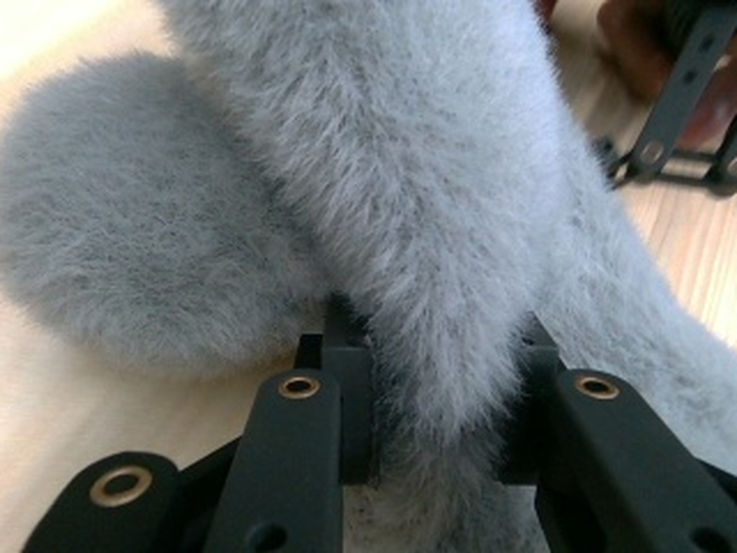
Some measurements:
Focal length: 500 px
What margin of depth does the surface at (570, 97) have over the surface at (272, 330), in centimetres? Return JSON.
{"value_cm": 11.9}

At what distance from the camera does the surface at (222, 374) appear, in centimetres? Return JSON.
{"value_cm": 12.7}

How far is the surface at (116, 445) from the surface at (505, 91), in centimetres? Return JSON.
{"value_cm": 11.7}

